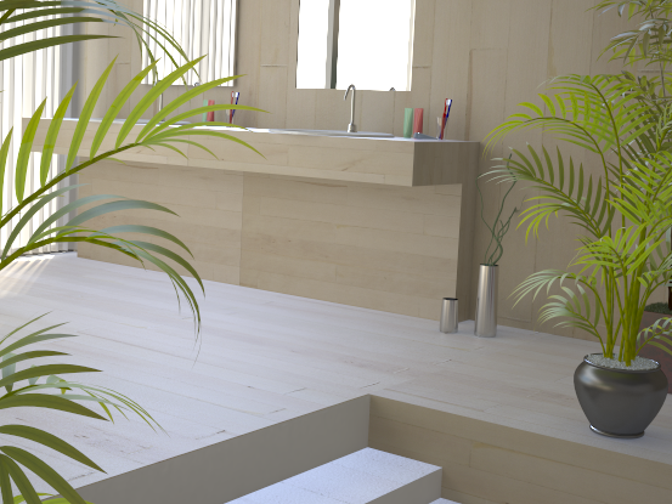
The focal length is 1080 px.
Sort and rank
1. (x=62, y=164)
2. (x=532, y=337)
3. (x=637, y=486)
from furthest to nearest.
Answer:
1. (x=62, y=164)
2. (x=532, y=337)
3. (x=637, y=486)

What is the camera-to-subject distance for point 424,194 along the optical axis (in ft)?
15.2

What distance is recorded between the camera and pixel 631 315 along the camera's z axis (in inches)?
120

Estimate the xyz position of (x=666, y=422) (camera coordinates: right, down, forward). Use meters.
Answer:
(0.98, 0.51, 3.26)

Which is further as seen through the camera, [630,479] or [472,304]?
[472,304]

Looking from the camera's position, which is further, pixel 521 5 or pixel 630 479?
pixel 521 5

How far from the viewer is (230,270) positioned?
210 inches

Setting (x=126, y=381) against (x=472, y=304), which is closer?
(x=126, y=381)

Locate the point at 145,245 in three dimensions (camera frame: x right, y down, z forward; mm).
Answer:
(-224, -7, 1254)

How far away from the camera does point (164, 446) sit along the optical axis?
109 inches

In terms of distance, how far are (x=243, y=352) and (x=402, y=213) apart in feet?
3.86

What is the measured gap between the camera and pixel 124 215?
574 centimetres

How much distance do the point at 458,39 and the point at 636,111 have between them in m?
1.86

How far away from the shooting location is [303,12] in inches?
201

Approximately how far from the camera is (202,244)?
543cm

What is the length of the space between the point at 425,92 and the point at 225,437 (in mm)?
2334

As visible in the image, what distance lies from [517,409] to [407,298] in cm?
147

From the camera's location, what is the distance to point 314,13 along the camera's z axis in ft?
16.7

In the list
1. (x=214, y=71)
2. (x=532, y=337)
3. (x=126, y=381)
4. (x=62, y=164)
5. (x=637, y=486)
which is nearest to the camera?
(x=637, y=486)

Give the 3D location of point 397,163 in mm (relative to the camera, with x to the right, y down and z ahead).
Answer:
(243, -350, 4237)

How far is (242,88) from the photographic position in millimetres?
5366

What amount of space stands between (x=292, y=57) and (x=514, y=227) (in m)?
1.42

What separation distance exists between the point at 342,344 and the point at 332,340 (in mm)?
68
